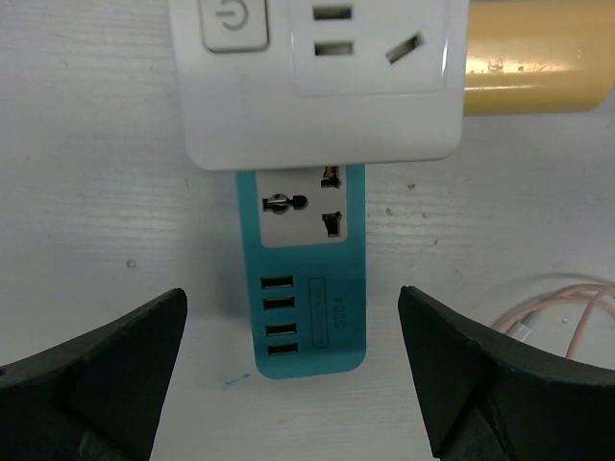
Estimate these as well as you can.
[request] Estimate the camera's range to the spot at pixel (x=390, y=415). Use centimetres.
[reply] 21
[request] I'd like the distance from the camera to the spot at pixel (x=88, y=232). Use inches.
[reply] 7
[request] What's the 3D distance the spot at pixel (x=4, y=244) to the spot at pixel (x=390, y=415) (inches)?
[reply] 8
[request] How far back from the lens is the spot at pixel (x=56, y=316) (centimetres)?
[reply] 18
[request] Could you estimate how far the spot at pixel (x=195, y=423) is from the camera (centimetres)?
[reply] 20
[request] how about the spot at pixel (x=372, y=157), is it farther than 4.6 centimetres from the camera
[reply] Yes.
